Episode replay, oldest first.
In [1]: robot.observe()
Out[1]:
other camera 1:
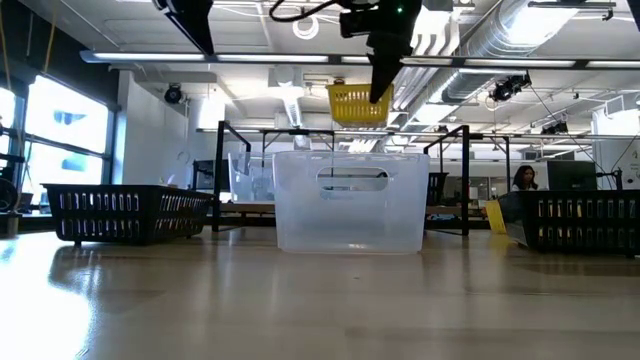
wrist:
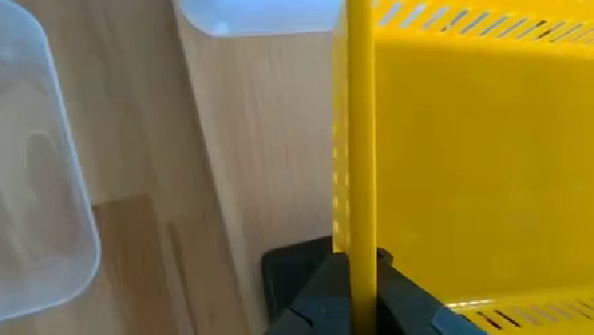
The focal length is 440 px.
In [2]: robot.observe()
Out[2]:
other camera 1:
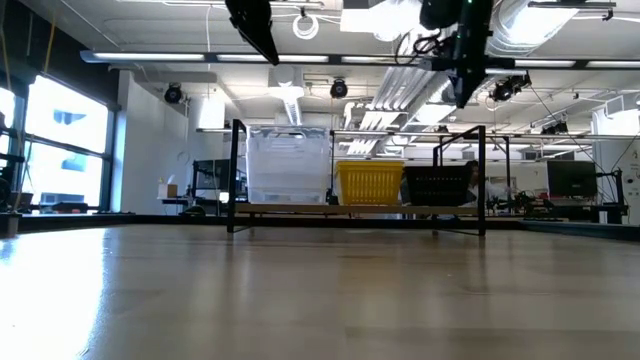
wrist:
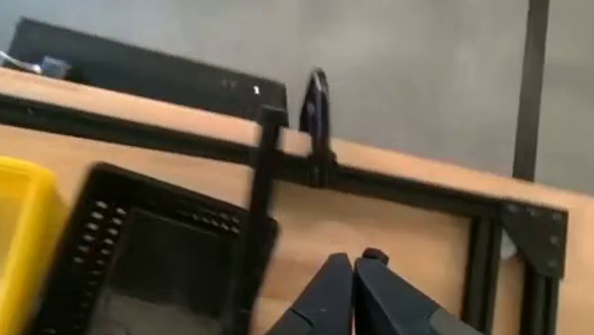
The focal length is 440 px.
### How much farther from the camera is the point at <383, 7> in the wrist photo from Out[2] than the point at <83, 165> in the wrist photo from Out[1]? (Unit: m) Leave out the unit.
1.175

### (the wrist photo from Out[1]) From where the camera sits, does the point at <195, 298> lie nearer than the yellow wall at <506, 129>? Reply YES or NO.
NO

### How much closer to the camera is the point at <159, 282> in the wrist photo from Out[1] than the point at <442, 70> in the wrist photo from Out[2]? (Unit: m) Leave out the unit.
1.134

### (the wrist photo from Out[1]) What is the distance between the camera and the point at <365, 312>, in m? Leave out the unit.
0.080

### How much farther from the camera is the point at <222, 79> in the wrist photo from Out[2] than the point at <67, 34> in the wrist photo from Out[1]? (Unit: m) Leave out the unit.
0.595

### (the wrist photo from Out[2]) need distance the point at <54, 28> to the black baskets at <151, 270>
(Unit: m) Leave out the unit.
0.722

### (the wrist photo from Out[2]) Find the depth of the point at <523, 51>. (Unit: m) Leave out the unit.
1.496

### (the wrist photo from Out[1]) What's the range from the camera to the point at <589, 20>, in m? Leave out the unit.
0.184

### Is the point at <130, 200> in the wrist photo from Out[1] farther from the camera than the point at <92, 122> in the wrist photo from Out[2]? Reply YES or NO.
NO

